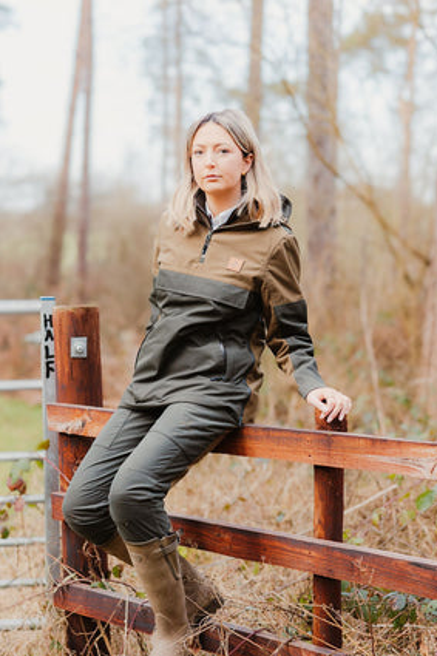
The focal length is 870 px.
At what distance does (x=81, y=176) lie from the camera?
62.0 feet

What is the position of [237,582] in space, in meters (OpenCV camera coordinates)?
(0.08, 1.05, 3.54)

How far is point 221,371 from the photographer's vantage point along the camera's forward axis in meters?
2.74

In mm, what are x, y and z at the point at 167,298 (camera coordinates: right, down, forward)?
(-167, -95, 2849)

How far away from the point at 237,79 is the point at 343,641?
48.2ft

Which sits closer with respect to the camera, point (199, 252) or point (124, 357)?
point (199, 252)

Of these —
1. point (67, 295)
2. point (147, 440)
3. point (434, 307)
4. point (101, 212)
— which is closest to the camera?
point (147, 440)

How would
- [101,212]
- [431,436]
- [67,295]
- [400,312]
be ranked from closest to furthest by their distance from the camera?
[431,436], [400,312], [67,295], [101,212]

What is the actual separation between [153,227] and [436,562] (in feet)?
42.9

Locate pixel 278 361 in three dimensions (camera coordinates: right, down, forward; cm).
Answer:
(20, 11, 284)

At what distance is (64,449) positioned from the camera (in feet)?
10.8

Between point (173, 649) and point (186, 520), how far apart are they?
423 mm

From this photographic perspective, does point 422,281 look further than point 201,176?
Yes

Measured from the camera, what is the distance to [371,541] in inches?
150

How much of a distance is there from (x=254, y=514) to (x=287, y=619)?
5.59 feet

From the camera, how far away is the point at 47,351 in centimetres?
355

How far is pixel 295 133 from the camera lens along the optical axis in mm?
13151

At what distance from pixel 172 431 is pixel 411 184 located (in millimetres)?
10031

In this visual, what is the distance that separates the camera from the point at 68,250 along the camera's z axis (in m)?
23.5

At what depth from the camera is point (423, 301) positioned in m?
7.32

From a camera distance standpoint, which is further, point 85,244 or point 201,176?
point 85,244

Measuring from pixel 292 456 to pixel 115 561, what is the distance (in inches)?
71.0

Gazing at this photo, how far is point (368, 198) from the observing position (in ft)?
25.4
